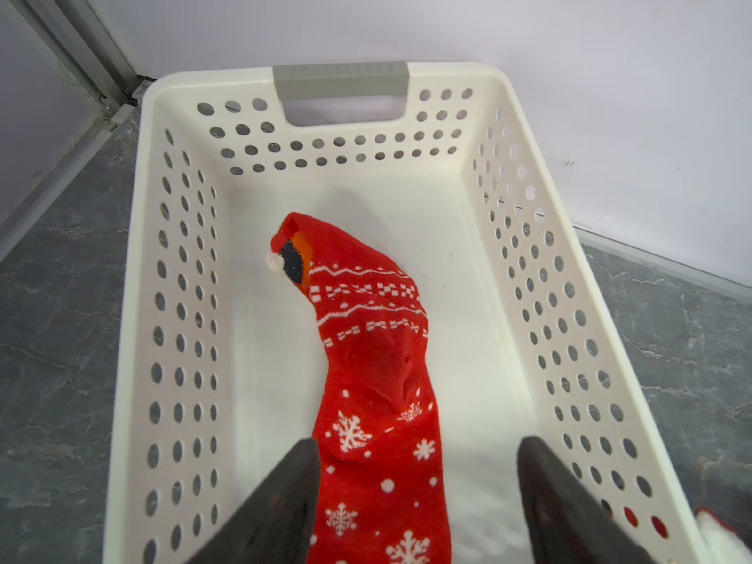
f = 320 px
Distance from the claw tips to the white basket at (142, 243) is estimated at 0.139 m.
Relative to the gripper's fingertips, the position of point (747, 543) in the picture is lower.
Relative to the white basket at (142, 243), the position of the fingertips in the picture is lower.
